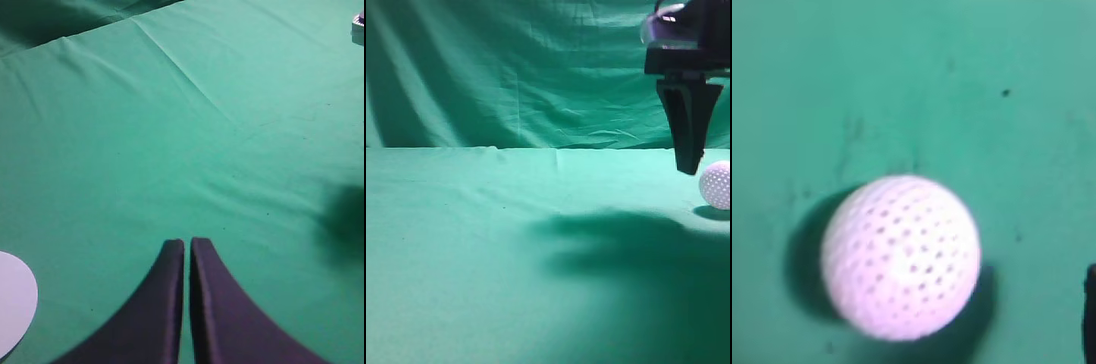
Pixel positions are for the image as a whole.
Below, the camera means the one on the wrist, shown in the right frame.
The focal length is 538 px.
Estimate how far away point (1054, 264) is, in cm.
16.5
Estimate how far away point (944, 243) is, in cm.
13.3
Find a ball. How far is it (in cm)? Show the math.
Location: (900, 255)
Endpoints: (900, 175), (900, 340)
Span in pixels = 340 - 175 = 165 px
Real span: about 4.2 cm
Distance = focal length * real span / span in pixels = 538 * 4.2 / 165 = 13.7 cm
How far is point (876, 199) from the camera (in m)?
0.137
